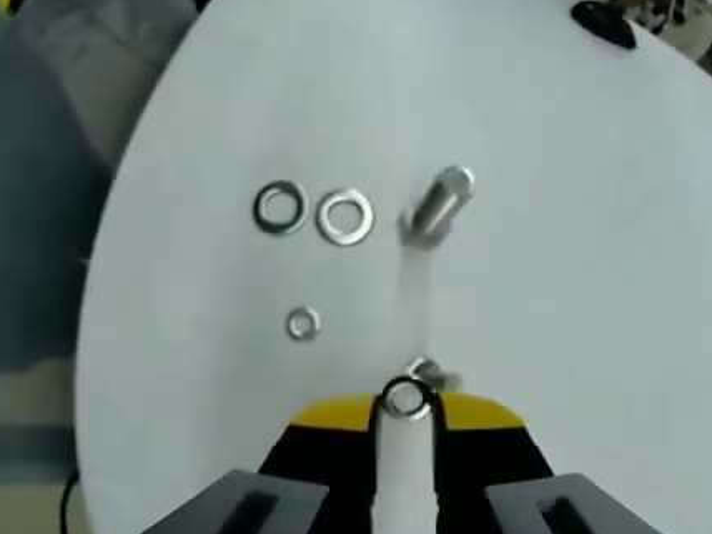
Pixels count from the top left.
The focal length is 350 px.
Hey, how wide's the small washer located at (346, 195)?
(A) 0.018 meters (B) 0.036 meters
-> B
